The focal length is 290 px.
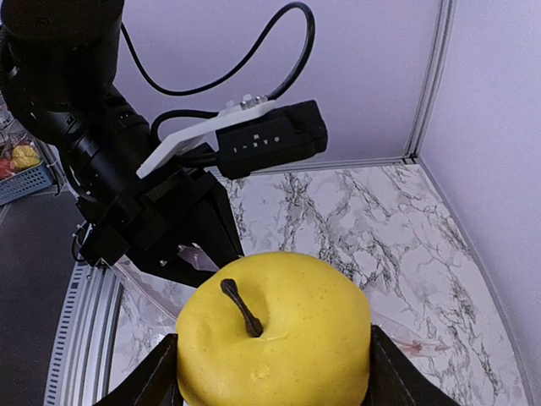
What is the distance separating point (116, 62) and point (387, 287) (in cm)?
50.7

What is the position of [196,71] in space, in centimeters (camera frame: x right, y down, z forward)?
(-14.6, -28.1, 58.1)

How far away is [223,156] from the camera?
5.38 inches

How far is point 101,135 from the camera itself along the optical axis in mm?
144

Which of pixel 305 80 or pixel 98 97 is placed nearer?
pixel 98 97

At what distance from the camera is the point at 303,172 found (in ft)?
2.330

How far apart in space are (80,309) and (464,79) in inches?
36.39

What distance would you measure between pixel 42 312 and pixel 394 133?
94.7 centimetres

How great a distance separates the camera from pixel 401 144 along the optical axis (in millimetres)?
749

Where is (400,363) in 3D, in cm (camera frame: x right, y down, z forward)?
(3.7, 4.4, 6.5)

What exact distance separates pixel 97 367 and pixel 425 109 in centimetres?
90.8

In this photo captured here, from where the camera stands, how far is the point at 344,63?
0.590 m

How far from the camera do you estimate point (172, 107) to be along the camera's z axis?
62.9 centimetres

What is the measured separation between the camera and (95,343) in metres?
0.413

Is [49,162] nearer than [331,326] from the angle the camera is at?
No

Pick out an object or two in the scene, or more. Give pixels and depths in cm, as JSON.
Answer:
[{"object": "yellow toy fruit", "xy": [279, 338], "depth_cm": 7.3}]

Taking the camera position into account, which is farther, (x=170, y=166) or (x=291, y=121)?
(x=170, y=166)

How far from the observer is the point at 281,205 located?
2.050ft
